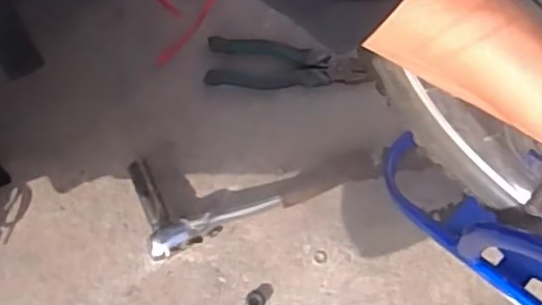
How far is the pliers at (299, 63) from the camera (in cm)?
69.3
